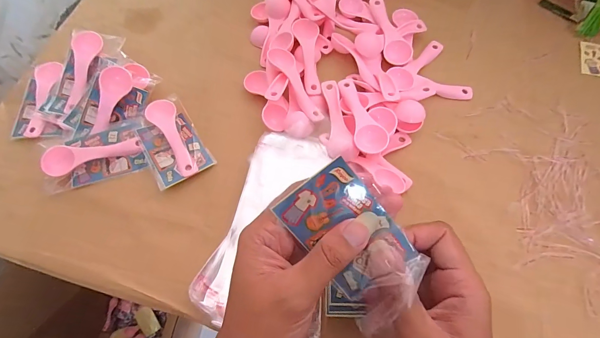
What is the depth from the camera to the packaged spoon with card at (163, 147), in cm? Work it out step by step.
Edges: (156, 100), (193, 174)
Physical span parallel to the image plane ≈ 10.0 cm
Span in pixels = sqrt((193 - 156)^2 + (174 - 100)^2) = 83 px
Focal length ≈ 300 px
Distance from the camera = focal length * physical span / span in pixels = 300 * 10.0 / 83 = 36.1 cm
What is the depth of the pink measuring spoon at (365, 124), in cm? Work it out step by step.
Edges: (338, 83), (383, 150)
Physical span parallel to the image plane ≈ 9.4 cm
Span in pixels = sqrt((383 - 338)^2 + (150 - 83)^2) = 81 px
Distance from the camera = focal length * physical span / span in pixels = 300 * 9.4 / 81 = 34.8 cm
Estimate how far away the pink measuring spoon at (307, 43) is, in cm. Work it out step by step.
Edges: (306, 18), (308, 94)
Physical span parallel to the image plane ≈ 9.8 cm
Span in pixels = sqrt((308 - 306)^2 + (94 - 18)^2) = 76 px
Distance from the camera = focal length * physical span / span in pixels = 300 * 9.8 / 76 = 38.7 cm
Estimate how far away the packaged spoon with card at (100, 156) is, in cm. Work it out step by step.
Edges: (42, 171), (141, 143)
Physical span parallel to the image plane ≈ 12.0 cm
Span in pixels = sqrt((141 - 42)^2 + (171 - 143)^2) = 103 px
Distance from the camera = focal length * physical span / span in pixels = 300 * 12.0 / 103 = 35.0 cm
